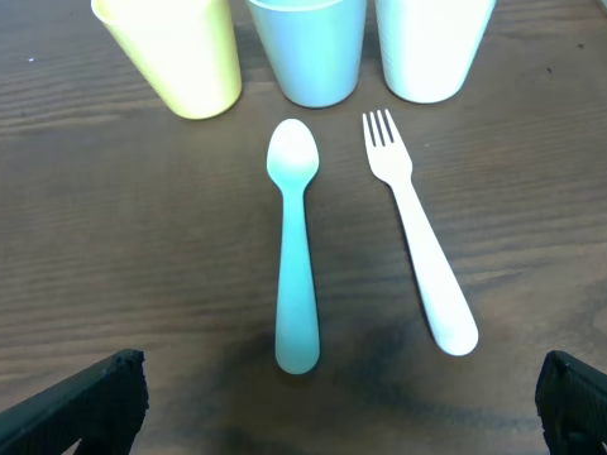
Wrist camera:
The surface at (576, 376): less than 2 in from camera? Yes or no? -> no
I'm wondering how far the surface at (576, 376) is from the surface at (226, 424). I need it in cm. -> roughly 16.5 cm
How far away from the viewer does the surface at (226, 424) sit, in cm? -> roughly 19.9 cm
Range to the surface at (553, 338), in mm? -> roughly 194 mm
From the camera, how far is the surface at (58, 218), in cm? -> roughly 27.7 cm
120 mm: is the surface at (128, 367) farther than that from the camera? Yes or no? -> no
